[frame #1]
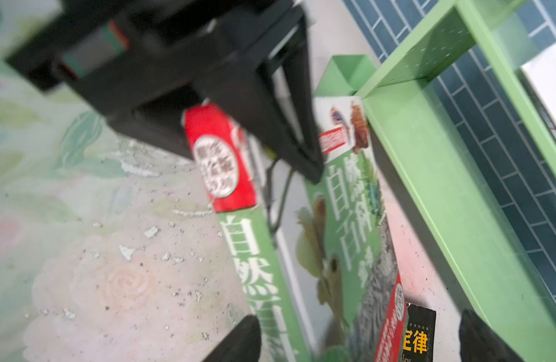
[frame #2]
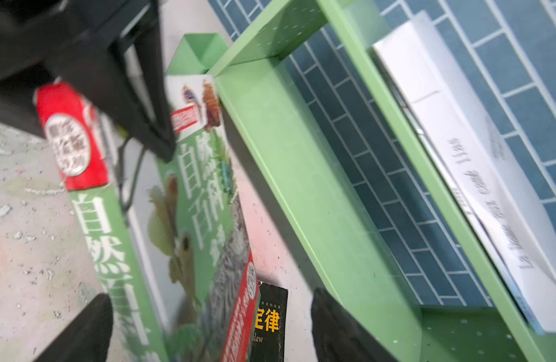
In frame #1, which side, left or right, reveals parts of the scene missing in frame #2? left
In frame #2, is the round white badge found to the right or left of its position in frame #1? left
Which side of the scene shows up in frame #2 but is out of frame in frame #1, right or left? right
